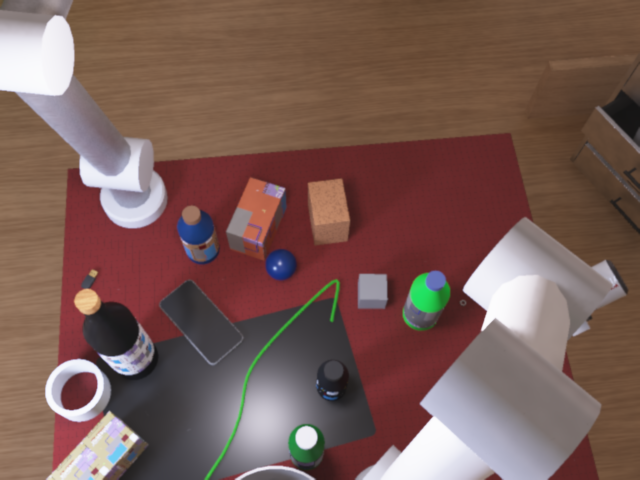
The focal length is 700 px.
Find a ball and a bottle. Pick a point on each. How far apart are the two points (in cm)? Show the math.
Ball: at (281, 264), depth ≈ 122.9 cm
Bottle: at (198, 235), depth ≈ 118.7 cm
Offset across the image ≈ 14.7 cm
Depth offset = 122.9 - 118.7 = 4.2 cm
Total distance = √(offset across the image² + depth offset²) = √(14.7² + 4.2²) = 15.3 cm
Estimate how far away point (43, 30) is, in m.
0.773
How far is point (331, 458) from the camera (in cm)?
114.7
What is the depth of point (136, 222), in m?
1.291
